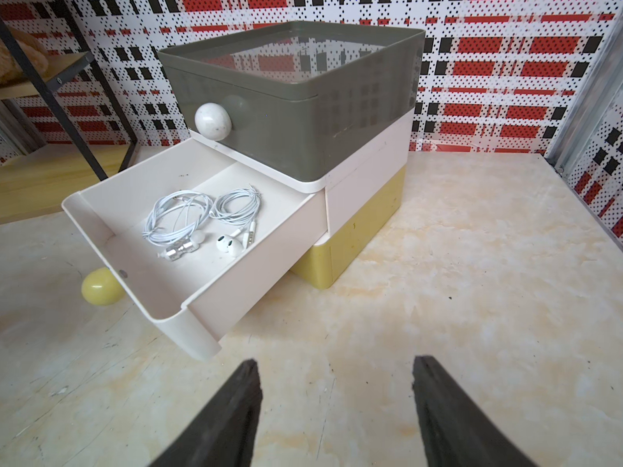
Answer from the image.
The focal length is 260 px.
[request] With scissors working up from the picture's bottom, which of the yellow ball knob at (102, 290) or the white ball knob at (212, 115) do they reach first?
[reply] the yellow ball knob
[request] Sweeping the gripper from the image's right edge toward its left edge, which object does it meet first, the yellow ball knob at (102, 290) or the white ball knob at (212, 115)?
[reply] the white ball knob
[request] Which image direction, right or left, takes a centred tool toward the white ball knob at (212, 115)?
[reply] left
